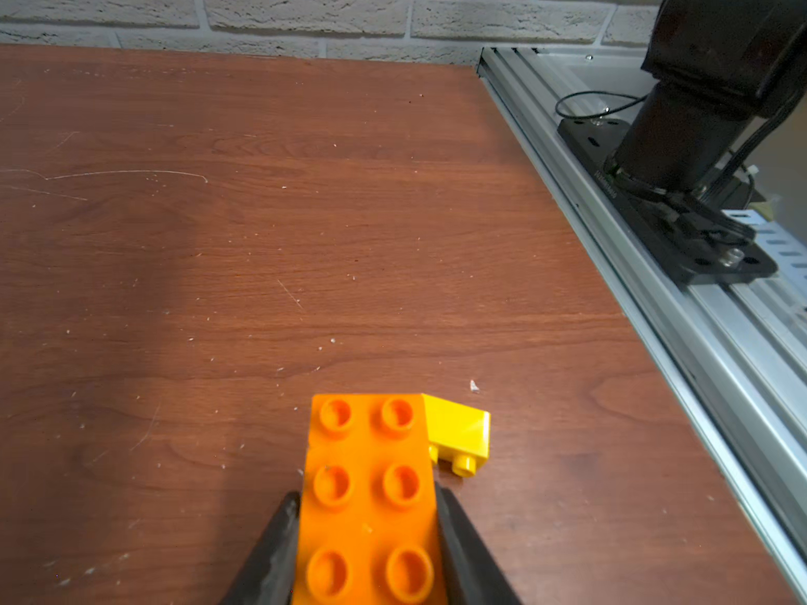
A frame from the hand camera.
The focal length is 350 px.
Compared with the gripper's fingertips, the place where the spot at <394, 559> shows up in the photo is lower.
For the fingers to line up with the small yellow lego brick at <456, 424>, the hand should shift 1.4 in to the right.
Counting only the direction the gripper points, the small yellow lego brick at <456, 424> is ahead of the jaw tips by 1.7 in.
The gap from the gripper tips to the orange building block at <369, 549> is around 0.7 in.
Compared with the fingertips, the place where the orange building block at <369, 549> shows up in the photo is lower.
